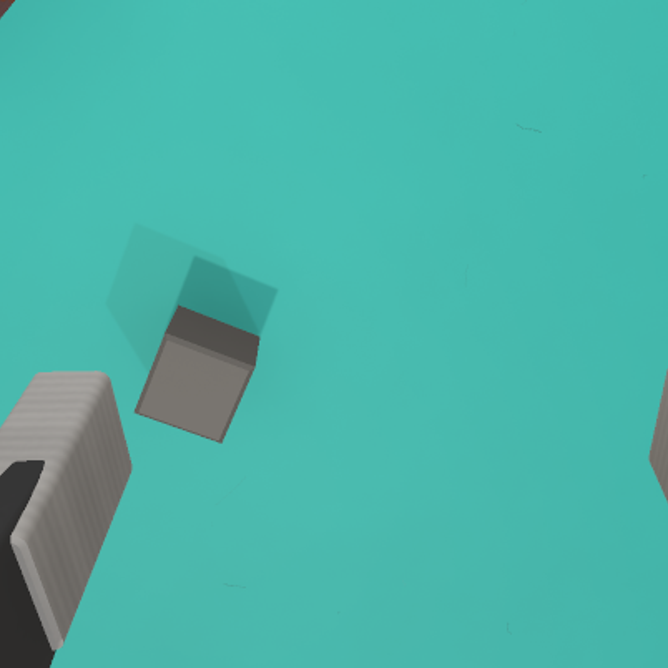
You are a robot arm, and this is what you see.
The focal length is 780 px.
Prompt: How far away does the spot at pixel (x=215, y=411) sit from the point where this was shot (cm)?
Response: It's about 26.0 centimeters away.

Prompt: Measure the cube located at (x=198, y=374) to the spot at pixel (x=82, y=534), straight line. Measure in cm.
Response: My estimate is 16.7 centimeters.

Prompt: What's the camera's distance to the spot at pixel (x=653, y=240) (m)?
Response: I'd estimate 0.275 meters.

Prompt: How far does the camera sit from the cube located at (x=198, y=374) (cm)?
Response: The cube located at (x=198, y=374) sits about 25.5 centimeters away.

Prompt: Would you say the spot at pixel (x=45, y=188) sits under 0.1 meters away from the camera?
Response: no

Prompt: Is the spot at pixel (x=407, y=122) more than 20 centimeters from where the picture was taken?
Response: yes

